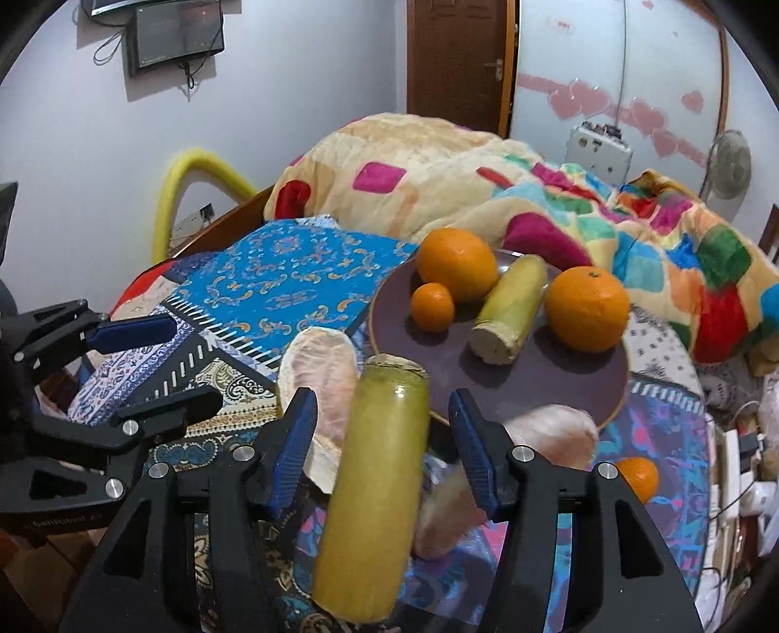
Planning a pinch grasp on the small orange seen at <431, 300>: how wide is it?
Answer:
2.8cm, roughly.
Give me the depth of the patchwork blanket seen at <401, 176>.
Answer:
Its depth is about 50.8cm.
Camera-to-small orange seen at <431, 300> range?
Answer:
About 19.0cm from the camera.
